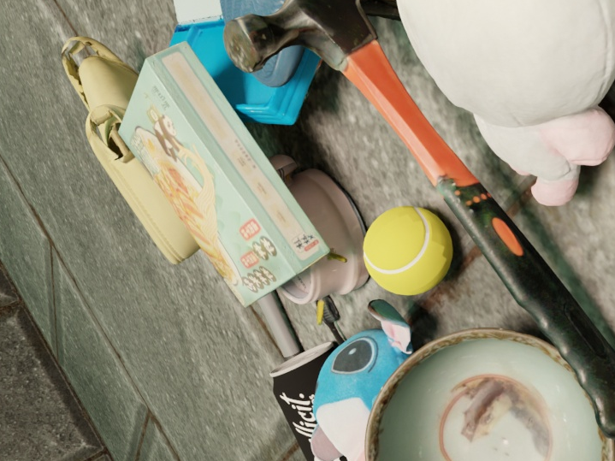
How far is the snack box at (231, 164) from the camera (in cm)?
64.2
